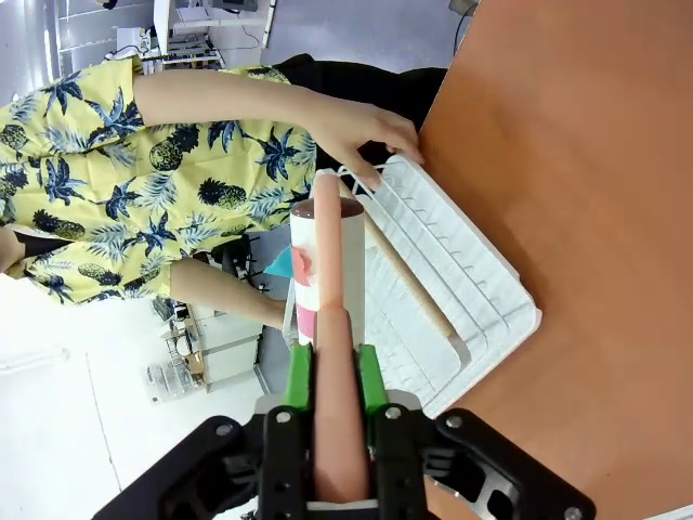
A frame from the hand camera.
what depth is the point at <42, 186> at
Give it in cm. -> 47.6 centimeters
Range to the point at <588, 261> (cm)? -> 35.2 centimeters
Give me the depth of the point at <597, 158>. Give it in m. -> 0.317 meters
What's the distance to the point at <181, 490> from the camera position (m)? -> 0.081 meters
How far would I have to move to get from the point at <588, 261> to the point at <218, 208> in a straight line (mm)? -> 547 millimeters
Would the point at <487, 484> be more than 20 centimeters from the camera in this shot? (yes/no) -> no
